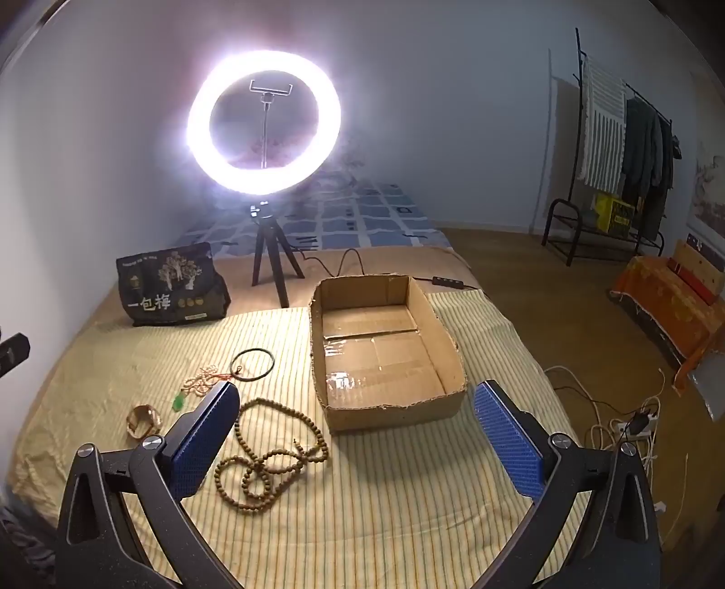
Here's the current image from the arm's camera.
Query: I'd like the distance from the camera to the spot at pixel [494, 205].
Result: 173.2 cm
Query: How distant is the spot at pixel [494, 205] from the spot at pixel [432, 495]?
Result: 195.9 cm
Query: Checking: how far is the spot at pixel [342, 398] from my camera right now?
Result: 33.6 cm
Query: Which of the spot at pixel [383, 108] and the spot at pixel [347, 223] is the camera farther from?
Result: The spot at pixel [383, 108]
